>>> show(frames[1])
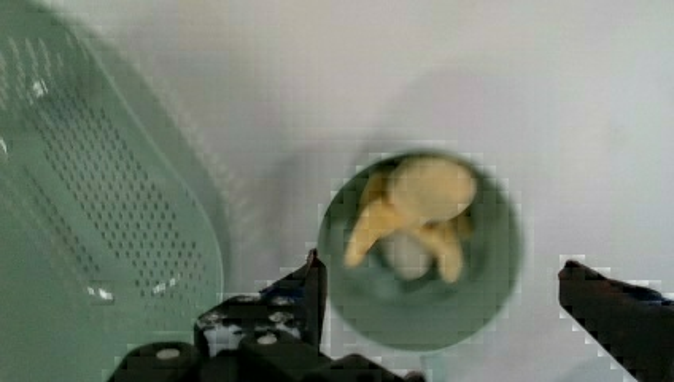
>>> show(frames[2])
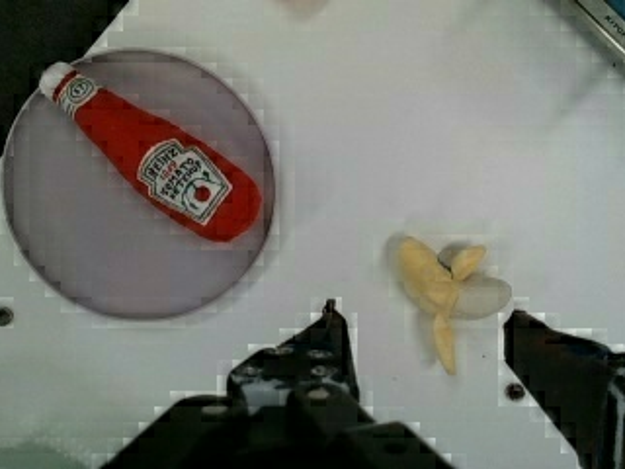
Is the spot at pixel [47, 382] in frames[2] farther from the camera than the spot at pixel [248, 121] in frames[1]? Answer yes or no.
yes
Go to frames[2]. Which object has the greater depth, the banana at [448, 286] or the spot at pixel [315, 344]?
the banana at [448, 286]
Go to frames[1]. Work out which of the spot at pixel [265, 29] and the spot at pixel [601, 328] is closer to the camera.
the spot at pixel [601, 328]
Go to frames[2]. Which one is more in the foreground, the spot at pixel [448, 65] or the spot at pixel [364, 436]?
the spot at pixel [364, 436]
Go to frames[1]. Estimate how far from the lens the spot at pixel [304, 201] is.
roughly 34.3 cm
